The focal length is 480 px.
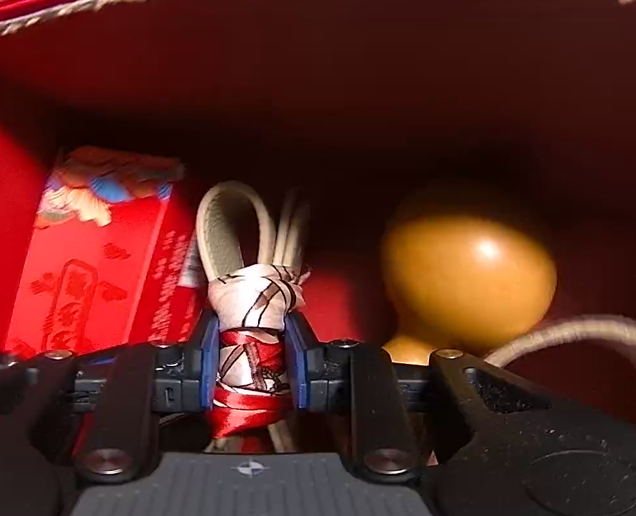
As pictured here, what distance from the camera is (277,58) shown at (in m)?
0.114

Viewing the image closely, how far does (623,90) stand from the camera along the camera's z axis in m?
0.087

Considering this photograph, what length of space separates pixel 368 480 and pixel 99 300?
0.160 m

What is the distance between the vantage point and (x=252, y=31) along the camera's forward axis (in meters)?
0.103

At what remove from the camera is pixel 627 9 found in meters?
0.064

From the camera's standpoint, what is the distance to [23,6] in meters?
0.109

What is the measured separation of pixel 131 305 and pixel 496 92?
14.9 cm

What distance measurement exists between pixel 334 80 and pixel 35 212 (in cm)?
16.9

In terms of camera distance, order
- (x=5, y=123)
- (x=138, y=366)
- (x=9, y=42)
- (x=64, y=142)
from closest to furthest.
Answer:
(x=138, y=366) → (x=9, y=42) → (x=5, y=123) → (x=64, y=142)

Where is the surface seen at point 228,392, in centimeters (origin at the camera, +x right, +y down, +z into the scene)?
(-2.2, 3.5, 12.0)

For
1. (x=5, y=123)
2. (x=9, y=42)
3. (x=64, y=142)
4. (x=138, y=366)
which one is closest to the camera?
(x=138, y=366)

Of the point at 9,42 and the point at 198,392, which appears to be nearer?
the point at 198,392

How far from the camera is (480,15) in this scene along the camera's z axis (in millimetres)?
80

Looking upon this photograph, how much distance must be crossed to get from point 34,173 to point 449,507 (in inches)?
8.82

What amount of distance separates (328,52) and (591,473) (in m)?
0.101

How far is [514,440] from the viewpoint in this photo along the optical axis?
6.3cm

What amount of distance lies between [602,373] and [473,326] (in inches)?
2.83

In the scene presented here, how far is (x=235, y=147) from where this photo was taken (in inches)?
7.58

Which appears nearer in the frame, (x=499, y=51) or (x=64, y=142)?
(x=499, y=51)

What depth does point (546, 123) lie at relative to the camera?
0.369 ft

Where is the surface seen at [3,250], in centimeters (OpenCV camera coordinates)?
(-14.7, 0.0, 19.2)

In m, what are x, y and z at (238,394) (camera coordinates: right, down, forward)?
(-0.020, 0.036, 0.121)

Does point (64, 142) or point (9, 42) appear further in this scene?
point (64, 142)
